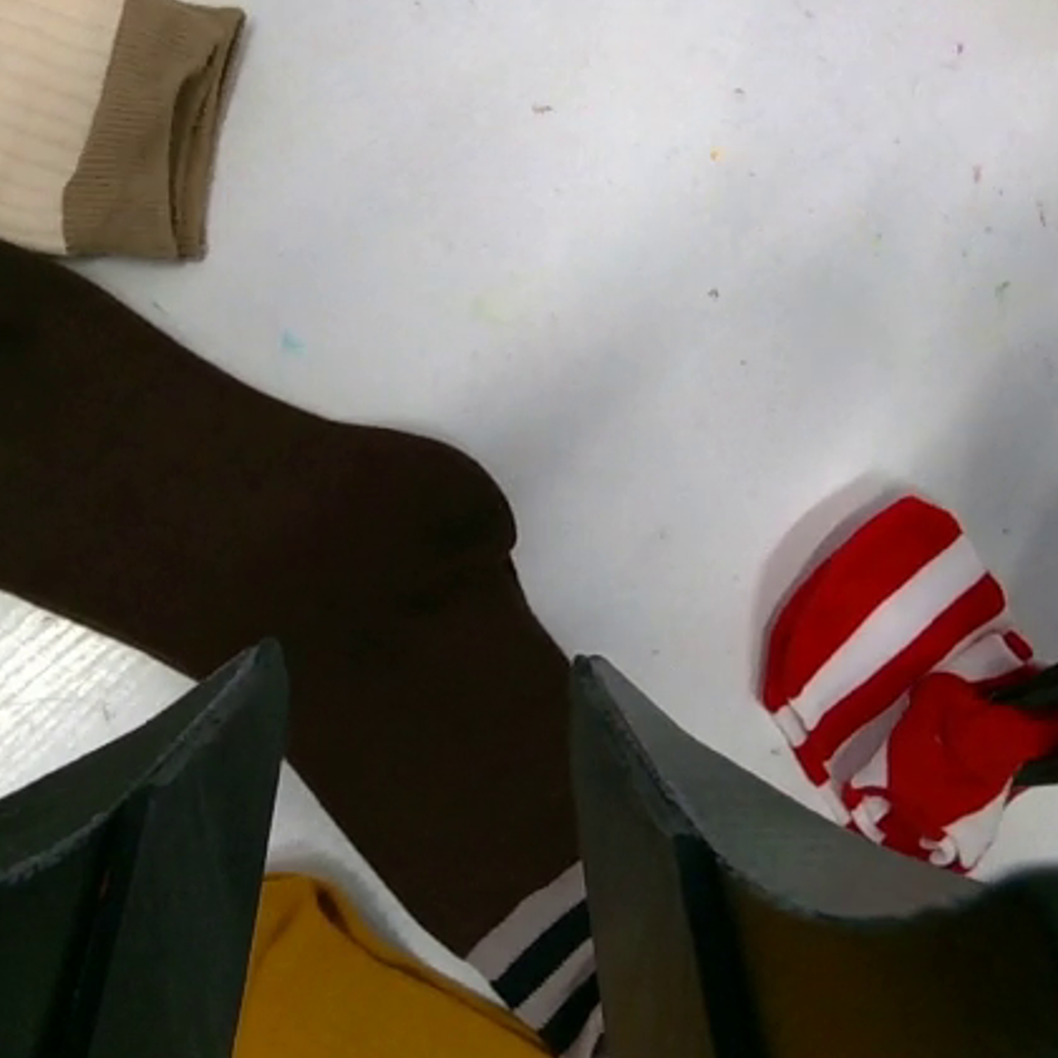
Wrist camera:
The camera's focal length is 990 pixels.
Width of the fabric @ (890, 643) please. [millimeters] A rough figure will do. 80 millimeters wide.
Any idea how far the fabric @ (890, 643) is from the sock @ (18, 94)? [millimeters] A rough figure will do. Approximately 286 millimeters.
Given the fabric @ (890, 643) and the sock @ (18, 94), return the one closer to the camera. The sock is in front.
